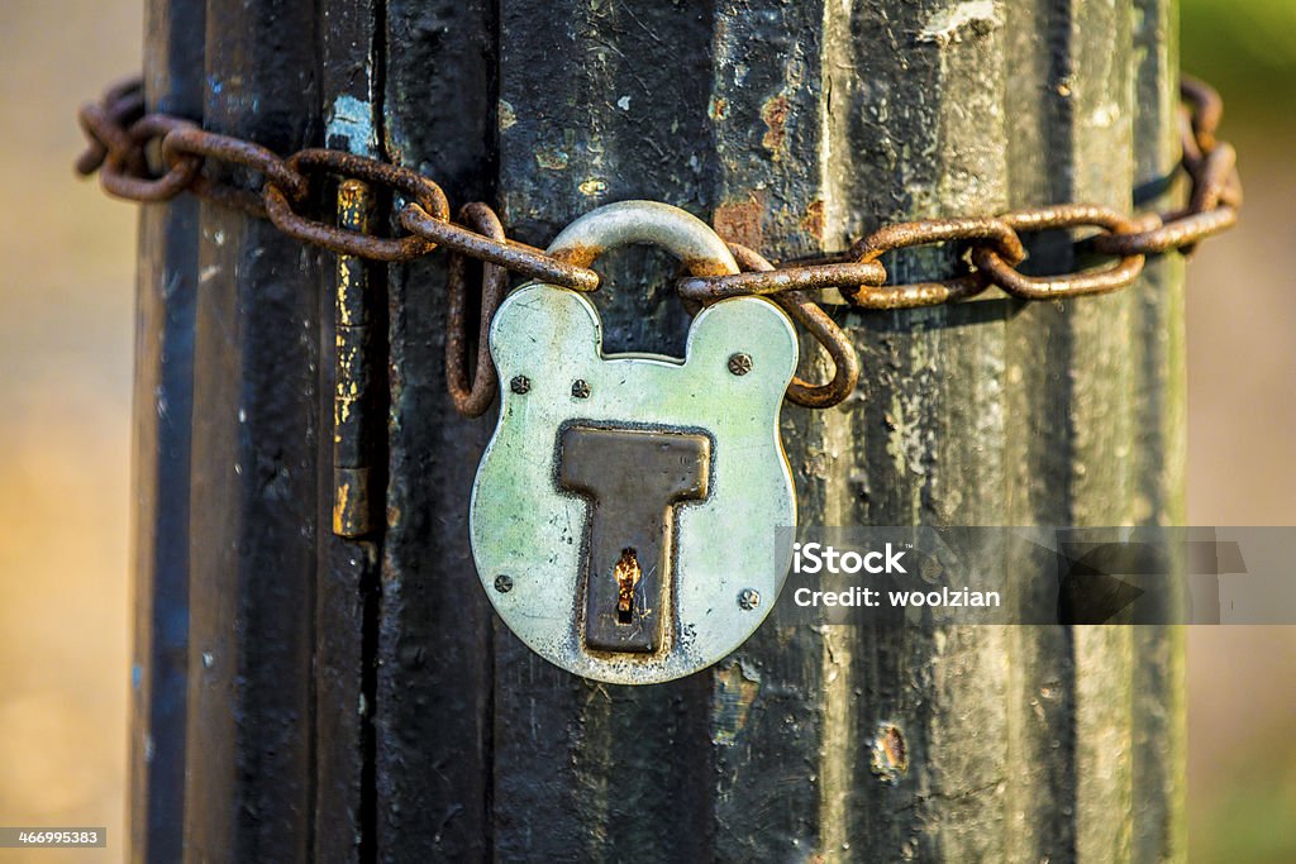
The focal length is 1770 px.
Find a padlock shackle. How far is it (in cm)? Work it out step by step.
Position in the image: (643, 229)
Endpoints: (562, 229), (725, 246)
Apparent size = √((725 − 562)² + (246 − 229)²) = 164 px
Actual size ≈ 3.3 cm
Distance from the camera = focal length × actual size ÷ apparent size = 1770 × 3.3 ÷ 164 = 35.6 cm
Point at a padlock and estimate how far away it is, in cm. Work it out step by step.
Position in the image: (637, 469)
Endpoints: (625, 683), (648, 205)
Apparent size = √((648 − 625)² + (683 − 205)²) = 479 px
Actual size ≈ 9.7 cm
Distance from the camera = focal length × actual size ÷ apparent size = 1770 × 9.7 ÷ 479 = 35.8 cm
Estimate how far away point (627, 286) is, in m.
0.36
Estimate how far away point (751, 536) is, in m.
0.36
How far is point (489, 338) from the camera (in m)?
0.36
